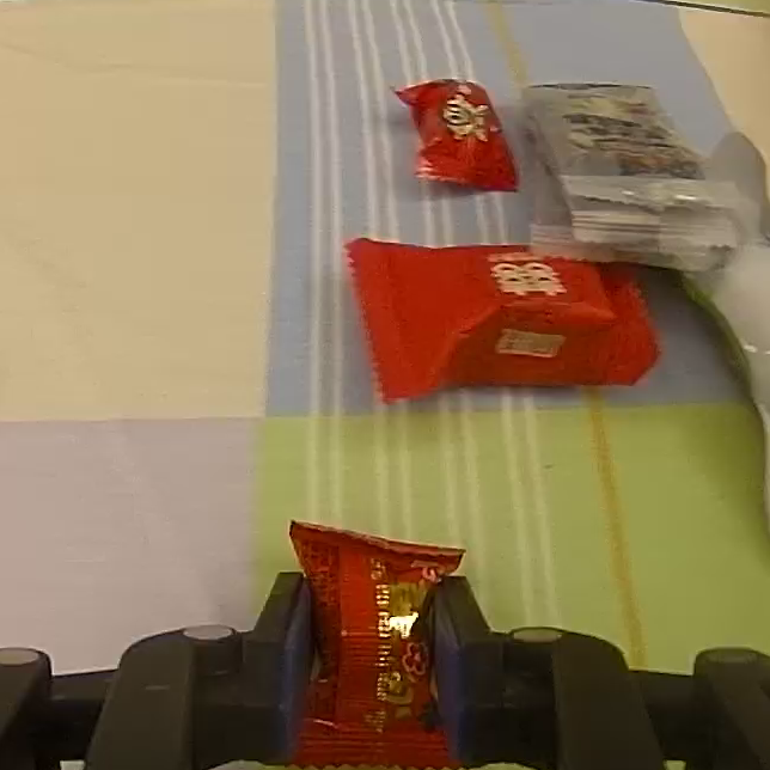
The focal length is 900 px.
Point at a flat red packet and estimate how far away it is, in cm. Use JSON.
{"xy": [496, 319], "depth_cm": 18.8}
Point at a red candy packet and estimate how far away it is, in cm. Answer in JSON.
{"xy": [376, 645], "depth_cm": 14.4}
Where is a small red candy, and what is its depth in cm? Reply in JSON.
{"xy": [456, 132], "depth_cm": 23.3}
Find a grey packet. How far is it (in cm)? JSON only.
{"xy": [621, 165], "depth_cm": 19.8}
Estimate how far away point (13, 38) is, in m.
0.268
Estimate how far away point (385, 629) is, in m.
0.145
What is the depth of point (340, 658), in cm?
14.3
